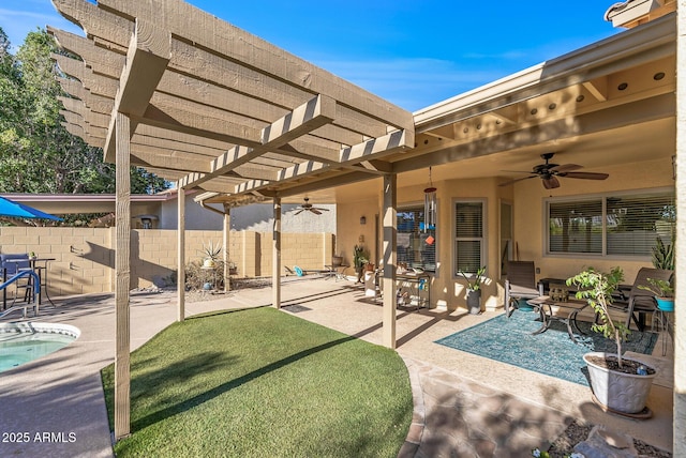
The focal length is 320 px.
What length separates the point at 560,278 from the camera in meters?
7.10

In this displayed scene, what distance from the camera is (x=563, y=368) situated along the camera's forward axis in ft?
13.0

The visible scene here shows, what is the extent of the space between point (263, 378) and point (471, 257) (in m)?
5.33

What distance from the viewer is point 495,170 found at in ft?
21.0

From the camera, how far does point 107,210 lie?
39.5 feet

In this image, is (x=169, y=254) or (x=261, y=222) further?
(x=261, y=222)

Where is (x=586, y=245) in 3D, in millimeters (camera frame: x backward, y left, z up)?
(-6953, -5244, -357)

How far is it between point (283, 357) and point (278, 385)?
0.80m

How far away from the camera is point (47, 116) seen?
13.4 meters

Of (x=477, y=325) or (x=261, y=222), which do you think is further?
(x=261, y=222)

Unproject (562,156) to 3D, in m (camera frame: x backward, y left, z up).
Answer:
(-5.45, -3.69, 1.22)

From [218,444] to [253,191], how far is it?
5.05 metres

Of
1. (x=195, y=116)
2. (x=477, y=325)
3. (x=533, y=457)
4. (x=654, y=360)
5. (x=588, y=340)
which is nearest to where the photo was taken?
(x=533, y=457)

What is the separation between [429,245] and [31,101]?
17.2 m

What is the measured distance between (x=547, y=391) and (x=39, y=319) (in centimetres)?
817

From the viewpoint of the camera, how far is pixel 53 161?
49.1 feet

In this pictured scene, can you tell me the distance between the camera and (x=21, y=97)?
43.4 feet

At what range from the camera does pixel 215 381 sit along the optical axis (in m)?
3.60

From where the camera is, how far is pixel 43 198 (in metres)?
10.0

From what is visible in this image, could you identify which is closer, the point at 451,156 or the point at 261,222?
the point at 451,156

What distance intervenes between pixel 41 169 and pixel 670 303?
69.4 ft

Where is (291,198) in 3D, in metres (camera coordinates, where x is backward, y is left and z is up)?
(-10.25, 1.65, 0.97)

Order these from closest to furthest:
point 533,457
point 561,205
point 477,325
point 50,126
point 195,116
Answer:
point 533,457, point 195,116, point 477,325, point 561,205, point 50,126
